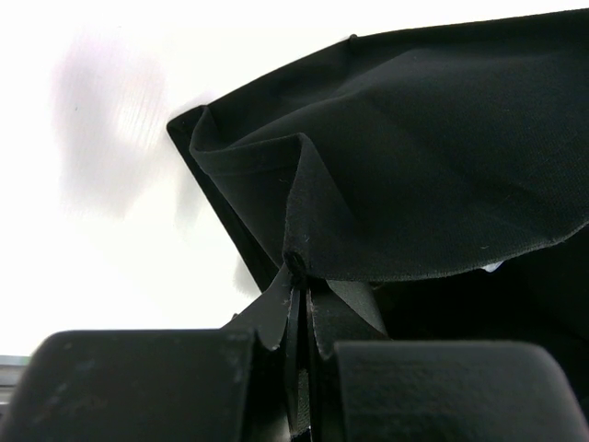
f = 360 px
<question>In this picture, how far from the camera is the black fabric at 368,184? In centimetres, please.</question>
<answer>roughly 16.7 centimetres</answer>
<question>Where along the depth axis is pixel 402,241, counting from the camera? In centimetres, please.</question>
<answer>roughly 14.7 centimetres</answer>
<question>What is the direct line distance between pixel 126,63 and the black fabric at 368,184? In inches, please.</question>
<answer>roughly 8.7 inches</answer>
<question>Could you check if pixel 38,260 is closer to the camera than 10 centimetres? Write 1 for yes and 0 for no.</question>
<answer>0</answer>
